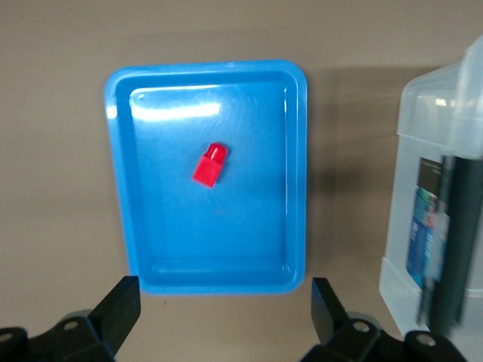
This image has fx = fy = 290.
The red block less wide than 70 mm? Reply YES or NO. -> YES.
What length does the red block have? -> Approx. 61 mm.
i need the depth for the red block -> Approx. 398 mm.
